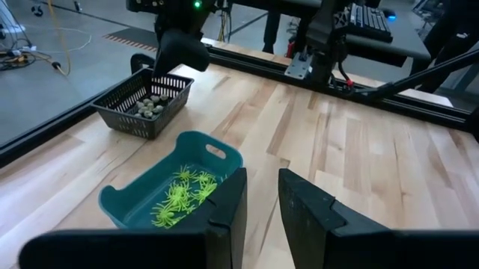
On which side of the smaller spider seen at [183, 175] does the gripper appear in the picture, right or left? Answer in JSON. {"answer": "right"}
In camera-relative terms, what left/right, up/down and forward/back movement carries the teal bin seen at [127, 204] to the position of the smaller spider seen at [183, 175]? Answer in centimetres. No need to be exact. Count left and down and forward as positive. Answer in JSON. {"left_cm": -5, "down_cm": -3, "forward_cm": 6}
